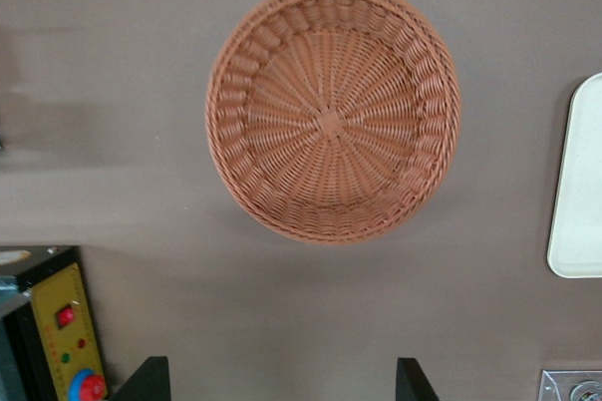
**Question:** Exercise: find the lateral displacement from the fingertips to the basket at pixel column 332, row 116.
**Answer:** 0.036 m right

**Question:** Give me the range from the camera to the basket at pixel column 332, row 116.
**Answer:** 0.479 m

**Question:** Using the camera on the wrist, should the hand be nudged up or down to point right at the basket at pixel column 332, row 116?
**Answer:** up

